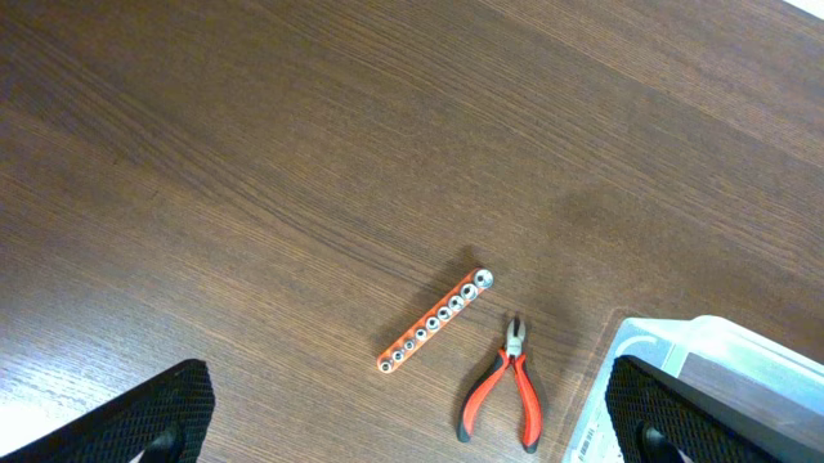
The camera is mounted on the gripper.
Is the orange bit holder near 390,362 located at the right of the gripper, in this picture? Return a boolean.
false
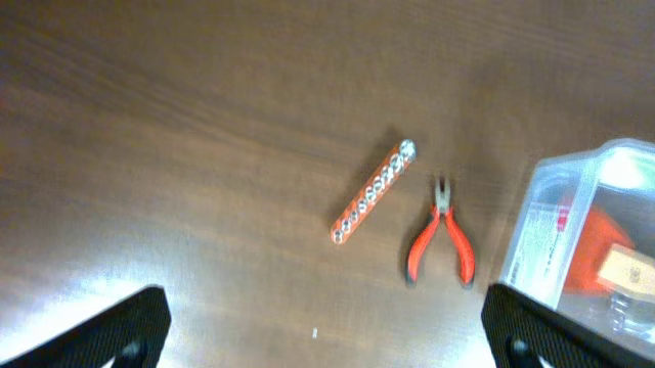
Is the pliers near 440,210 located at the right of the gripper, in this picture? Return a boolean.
true
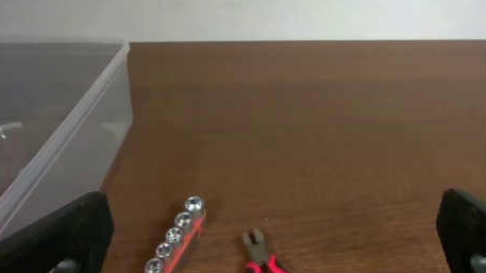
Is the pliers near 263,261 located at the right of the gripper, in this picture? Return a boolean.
false
